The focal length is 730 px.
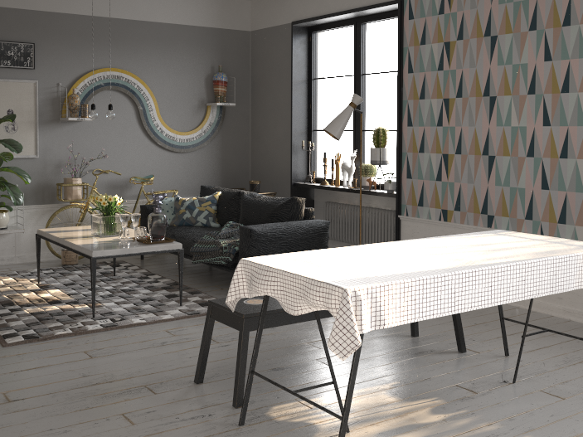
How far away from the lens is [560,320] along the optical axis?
5453 mm

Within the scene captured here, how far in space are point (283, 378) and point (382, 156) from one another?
11.1 feet

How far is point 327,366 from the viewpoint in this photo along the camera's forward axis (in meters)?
4.39

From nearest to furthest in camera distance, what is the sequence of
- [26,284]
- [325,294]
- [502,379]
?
[325,294], [502,379], [26,284]

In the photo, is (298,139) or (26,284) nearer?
(26,284)

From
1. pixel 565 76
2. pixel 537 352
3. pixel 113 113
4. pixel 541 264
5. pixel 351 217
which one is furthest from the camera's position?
pixel 351 217

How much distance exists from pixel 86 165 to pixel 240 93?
2.11m

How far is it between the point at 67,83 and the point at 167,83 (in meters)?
1.16

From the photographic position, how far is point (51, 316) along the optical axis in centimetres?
547

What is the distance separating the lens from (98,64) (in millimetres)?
7960

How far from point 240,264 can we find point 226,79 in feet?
18.2

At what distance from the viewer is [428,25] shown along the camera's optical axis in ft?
21.2

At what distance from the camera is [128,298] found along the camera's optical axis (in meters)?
6.08

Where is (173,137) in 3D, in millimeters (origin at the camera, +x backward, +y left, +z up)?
(-8511, 1368, 947)

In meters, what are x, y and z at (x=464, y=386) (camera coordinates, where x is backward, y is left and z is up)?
(-4.06, -0.95, -0.91)

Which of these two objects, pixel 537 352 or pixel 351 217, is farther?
pixel 351 217

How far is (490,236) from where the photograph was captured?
13.9 ft

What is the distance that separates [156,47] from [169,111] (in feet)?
2.44

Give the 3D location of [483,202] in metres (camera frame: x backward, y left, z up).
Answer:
(-6.10, -1.61, 0.13)

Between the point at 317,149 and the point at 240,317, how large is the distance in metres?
4.97

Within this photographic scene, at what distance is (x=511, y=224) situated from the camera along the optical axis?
5.88 metres

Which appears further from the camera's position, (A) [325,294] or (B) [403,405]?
(B) [403,405]

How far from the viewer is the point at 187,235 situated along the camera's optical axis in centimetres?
708
